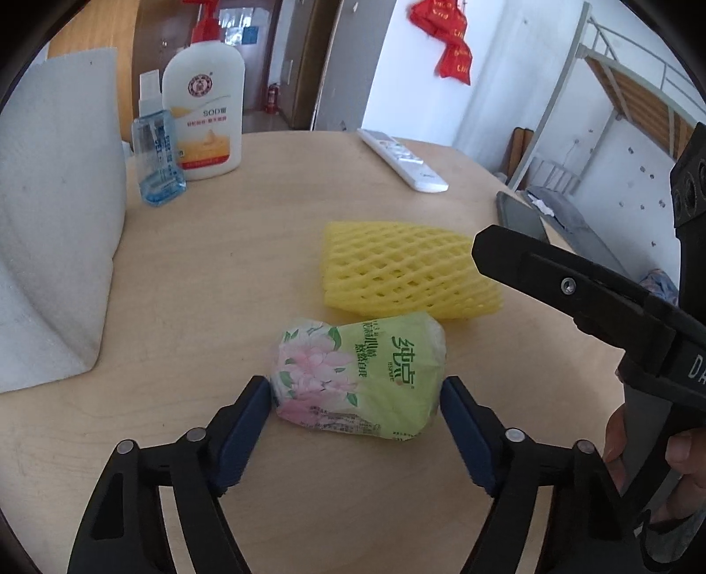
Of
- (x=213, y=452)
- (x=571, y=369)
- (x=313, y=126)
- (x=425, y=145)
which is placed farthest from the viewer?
(x=313, y=126)

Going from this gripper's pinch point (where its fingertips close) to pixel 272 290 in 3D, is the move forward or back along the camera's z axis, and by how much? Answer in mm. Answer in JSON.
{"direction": "forward", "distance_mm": 28}

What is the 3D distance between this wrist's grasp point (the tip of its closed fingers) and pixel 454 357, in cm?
6.6

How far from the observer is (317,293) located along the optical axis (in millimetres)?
164

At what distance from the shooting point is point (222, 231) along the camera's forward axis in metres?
0.182

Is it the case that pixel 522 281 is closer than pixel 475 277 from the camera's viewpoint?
Yes

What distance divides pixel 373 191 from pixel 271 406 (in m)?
0.226

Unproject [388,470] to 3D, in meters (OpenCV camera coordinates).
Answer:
(0.015, 0.075, 0.109)

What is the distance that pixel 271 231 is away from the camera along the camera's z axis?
0.192 m

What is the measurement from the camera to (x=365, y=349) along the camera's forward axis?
112mm

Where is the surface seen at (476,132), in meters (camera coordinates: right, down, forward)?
(0.907, -1.304, 1.564)

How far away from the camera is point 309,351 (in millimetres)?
117

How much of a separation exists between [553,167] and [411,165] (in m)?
1.773

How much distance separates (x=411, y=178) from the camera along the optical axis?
270 mm

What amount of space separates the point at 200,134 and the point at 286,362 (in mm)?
229

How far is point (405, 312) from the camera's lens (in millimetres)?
147

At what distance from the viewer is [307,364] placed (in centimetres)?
11.4

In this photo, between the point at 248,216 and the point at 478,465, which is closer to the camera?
the point at 478,465

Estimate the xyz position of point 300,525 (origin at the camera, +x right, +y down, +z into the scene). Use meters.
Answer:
(-0.023, 0.092, 0.086)

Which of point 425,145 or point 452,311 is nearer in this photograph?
point 452,311

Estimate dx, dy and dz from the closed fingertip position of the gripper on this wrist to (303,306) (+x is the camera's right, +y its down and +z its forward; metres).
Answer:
(-0.029, -0.035, 0.025)

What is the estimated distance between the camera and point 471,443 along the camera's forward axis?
0.076 meters

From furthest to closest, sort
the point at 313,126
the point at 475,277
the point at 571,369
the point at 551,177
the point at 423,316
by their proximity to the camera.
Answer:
the point at 313,126
the point at 551,177
the point at 571,369
the point at 475,277
the point at 423,316

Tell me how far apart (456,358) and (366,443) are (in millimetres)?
76

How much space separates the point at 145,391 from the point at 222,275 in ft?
0.283

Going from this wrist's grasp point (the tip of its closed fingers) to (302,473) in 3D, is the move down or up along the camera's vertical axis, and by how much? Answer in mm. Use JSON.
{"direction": "down", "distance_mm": 38}

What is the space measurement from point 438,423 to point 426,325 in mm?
55
